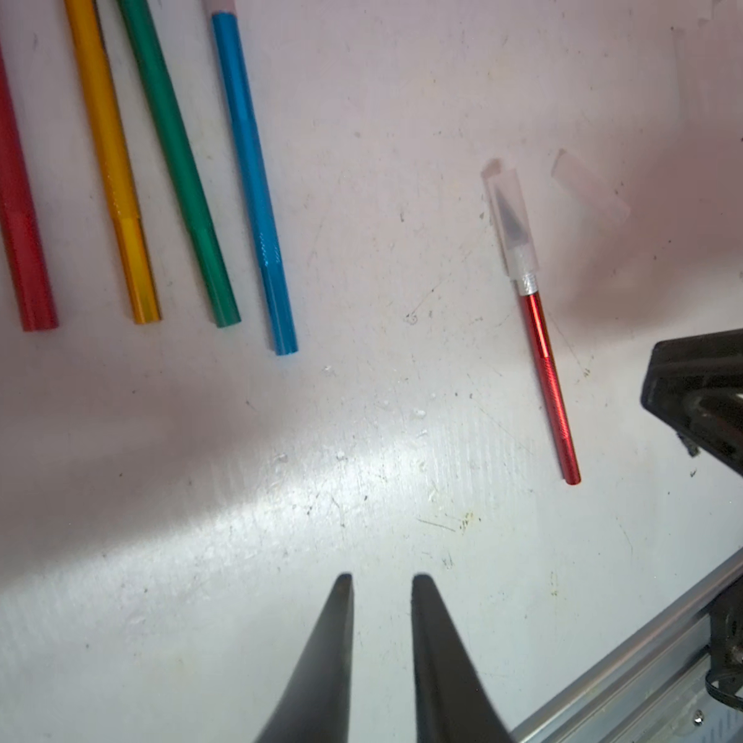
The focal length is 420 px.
Along the approach direction, how far is the translucent whitish plastic cap located at column 501, row 181 past the fingertips? No need to be exact.

11 centimetres

Relative to the gripper, how far over to the left or right is the translucent whitish plastic cap located at column 501, row 181? No need to be exact.

5 centimetres to the right

